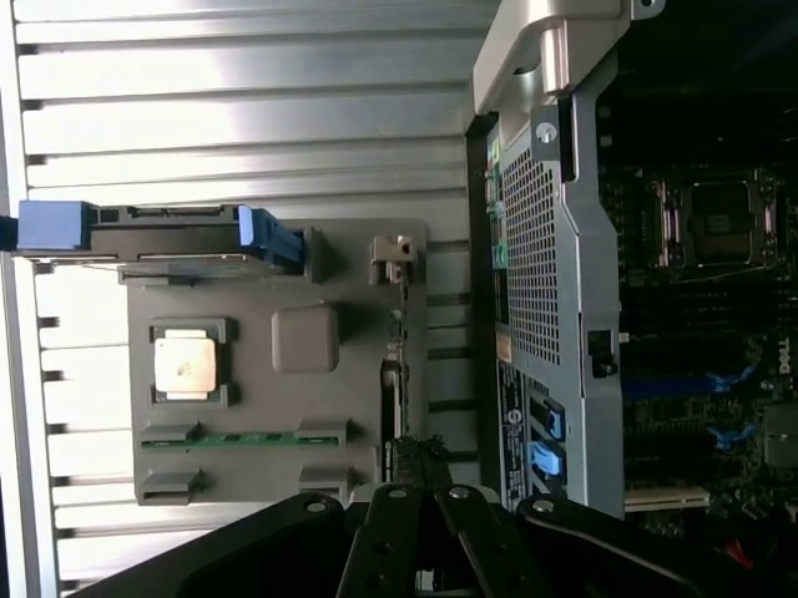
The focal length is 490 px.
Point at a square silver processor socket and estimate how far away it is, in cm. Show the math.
Pixel: (183, 351)
Edges: (186, 330), (186, 399)
Apparent span = 399 - 330 = 69 px
Actual span ≈ 4.9 cm
Distance = focal length * actual span / apparent span = 490 * 4.9 / 69 = 34.8 cm
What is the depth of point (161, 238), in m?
0.209
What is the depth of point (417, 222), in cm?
36.3
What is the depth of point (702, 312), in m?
0.352
